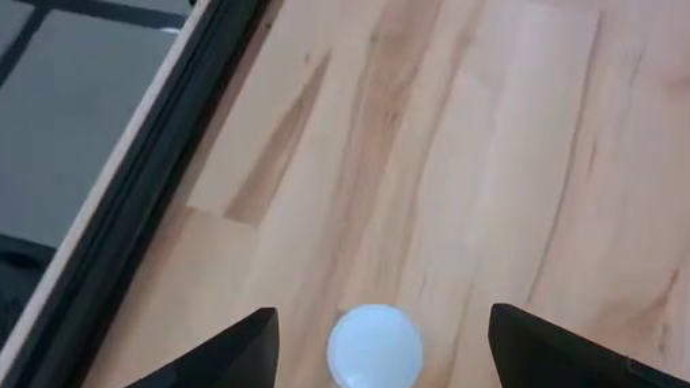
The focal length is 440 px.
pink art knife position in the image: Not found
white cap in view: Y
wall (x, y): No wall in view
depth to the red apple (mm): Not in this picture
